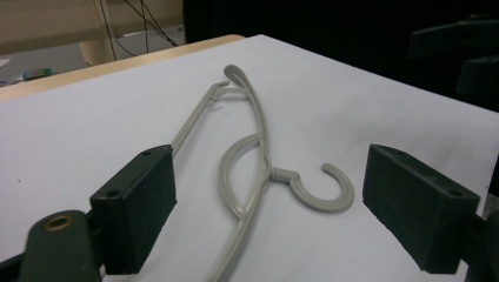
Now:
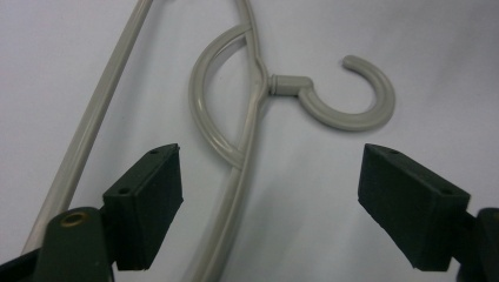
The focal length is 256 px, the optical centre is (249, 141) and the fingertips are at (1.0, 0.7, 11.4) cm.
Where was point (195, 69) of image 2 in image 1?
[225, 156]
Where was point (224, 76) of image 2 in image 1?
[242, 164]
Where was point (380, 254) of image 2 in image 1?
out of view
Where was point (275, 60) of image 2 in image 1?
[277, 159]
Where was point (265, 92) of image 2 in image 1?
[268, 177]
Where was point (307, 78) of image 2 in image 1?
[297, 173]
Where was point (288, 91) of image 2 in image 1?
[283, 179]
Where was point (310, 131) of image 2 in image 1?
[295, 208]
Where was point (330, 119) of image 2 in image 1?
[309, 201]
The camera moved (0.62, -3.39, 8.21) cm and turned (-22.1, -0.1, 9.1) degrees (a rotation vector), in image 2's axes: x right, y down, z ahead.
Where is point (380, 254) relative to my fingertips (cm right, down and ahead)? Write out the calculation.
Match in image 1: out of view, so can't triangulate
Depth: about 12.9 cm
Right of the camera = (x - centre x) * depth / focal length = (380 - 249) * 12.9 / 256 = 6.6 cm
Down from the camera = (y - centre y) * depth / focal length = (254 - 141) * 12.9 / 256 = 5.7 cm
Offset = (right, down, depth) - fingertips = (6.6, 5.7, 12.9) - (1.0, 0.7, 11.4) = (5.6, 5.0, 1.5) cm
Between the fingers? no
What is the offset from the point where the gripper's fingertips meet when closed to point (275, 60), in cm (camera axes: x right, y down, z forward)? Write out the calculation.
Match in image 1: (277, 159)
Lens distortion: small
With the camera's turn undone = (277, 159) rotated by (22.1, 0.1, -9.1) degrees = (273, 53)
Parallax in y = 53 - 60 = -7 px, too small to triangulate
Depth: about 19.6 cm
Right of the camera = (x - centre x) * depth / focal length = (275 - 249) * 19.6 / 256 = 2.0 cm
Down from the camera = (y - centre y) * depth / focal length = (60 - 141) * 19.6 / 256 = -6.2 cm
Offset = (right, down, depth) - fingertips = (2.0, -6.2, 19.6) - (1.0, 0.7, 11.4) = (1.0, -6.9, 8.2) cm
Between the fingers? no
